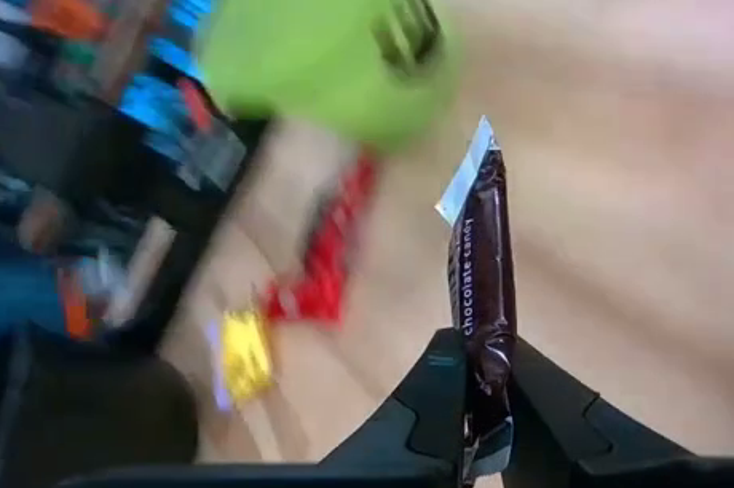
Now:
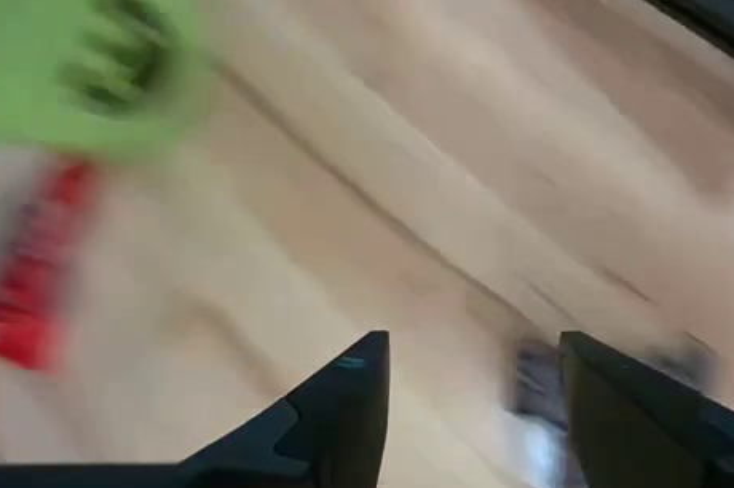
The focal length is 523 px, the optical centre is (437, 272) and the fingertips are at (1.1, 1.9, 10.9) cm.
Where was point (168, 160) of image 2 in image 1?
[433, 130]
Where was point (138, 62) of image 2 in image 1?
[418, 38]
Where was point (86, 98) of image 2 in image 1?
[386, 64]
